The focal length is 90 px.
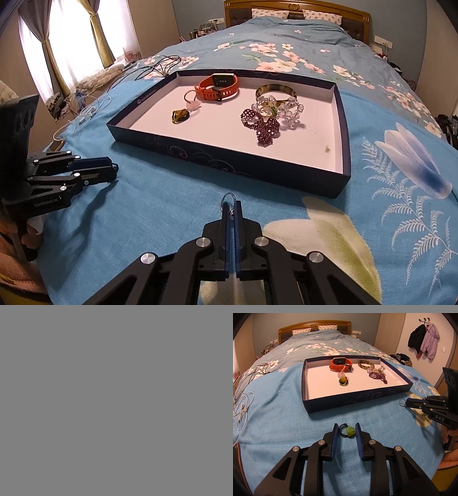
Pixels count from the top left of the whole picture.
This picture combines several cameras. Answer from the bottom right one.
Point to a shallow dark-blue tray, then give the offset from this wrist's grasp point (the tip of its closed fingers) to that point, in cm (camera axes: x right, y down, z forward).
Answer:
(359,399), offset (2.5, -4.4, 3.1)

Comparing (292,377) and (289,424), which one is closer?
(289,424)

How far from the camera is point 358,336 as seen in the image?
1.846 m

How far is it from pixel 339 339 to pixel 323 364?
3.786 ft

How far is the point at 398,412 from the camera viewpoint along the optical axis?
0.542ft

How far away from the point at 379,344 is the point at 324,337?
5.322ft

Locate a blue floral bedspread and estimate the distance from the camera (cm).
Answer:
[275,420], 11.7 cm

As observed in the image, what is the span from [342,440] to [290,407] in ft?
0.371

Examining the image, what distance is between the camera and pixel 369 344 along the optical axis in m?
1.041

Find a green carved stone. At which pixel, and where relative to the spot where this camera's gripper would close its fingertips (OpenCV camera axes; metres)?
(347, 432), offset (0.002, 0.006, -0.010)

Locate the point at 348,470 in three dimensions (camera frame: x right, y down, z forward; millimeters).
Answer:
(3, 88, 90)

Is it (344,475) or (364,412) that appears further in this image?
(364,412)

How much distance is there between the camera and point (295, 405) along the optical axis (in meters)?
0.145

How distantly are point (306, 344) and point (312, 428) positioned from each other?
0.852 metres

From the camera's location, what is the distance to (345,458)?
100 mm

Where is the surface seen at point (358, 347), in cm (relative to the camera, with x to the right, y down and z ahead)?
(13.8, -67.7, 86.9)

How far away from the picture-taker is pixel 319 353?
448 millimetres

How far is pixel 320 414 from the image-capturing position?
0.142 metres

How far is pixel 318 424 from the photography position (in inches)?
5.08
